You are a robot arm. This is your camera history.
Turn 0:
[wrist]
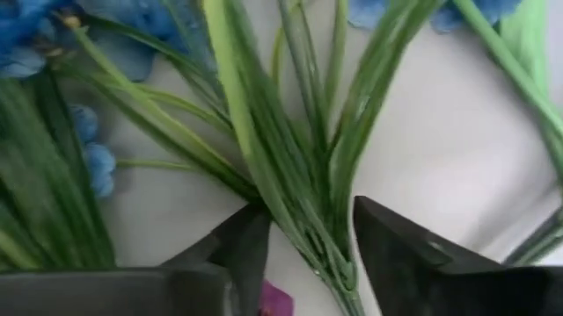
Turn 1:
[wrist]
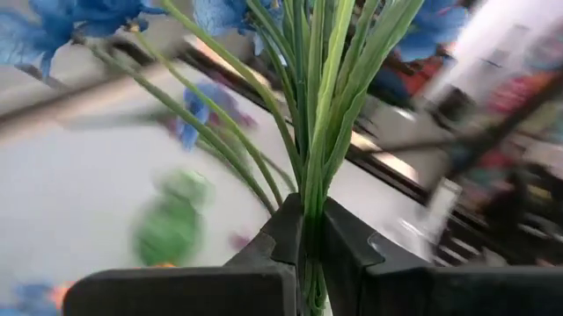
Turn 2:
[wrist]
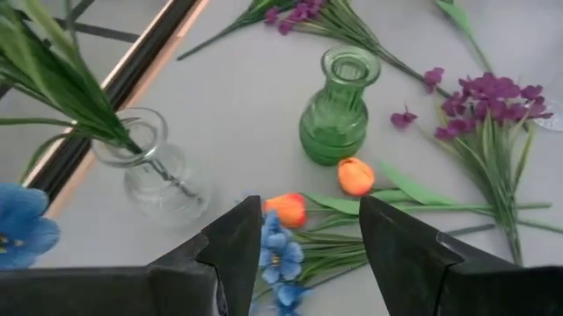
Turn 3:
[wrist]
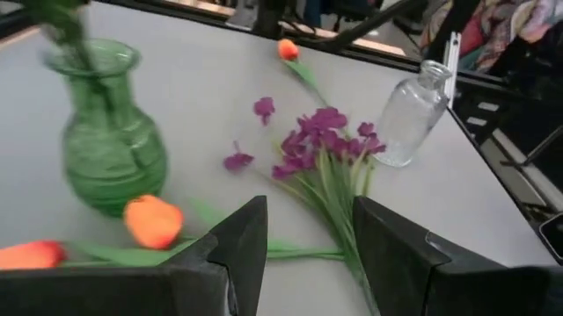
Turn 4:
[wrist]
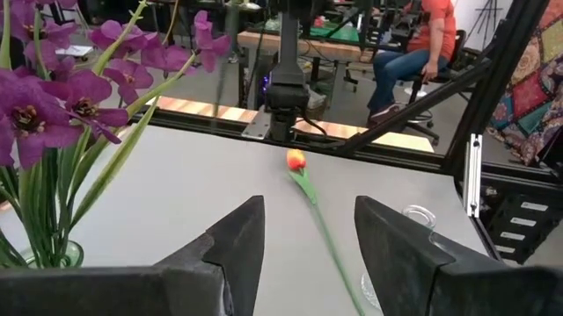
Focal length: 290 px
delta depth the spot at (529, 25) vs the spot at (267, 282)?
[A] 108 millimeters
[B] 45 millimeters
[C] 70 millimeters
[C]
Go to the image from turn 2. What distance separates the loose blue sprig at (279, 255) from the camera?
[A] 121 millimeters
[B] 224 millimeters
[B]
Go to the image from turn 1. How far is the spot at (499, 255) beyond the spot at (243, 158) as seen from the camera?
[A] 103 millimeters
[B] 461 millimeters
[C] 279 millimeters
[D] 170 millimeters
[D]
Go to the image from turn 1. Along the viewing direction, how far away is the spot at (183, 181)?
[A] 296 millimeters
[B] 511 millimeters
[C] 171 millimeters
[A]
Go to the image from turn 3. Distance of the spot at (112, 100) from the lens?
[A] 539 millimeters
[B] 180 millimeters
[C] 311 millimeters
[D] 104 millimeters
[B]
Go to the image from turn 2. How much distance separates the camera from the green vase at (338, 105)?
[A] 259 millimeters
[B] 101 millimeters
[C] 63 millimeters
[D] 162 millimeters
[A]
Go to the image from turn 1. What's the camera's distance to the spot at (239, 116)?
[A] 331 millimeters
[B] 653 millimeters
[B]
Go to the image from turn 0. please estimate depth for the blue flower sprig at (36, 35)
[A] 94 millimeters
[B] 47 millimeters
[A]
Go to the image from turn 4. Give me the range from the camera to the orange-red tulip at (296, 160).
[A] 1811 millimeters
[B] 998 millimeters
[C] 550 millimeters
[C]
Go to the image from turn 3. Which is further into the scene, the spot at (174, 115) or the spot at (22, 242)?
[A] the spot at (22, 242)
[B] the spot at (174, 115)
[B]
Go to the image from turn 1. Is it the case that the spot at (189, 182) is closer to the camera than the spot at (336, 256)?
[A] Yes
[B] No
[B]
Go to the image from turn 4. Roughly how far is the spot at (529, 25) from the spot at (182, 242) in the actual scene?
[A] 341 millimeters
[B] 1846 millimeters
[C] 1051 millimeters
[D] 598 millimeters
[D]
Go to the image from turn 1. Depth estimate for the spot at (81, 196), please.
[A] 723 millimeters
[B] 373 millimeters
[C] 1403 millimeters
[B]
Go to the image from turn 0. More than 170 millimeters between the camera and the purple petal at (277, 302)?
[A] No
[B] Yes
[A]
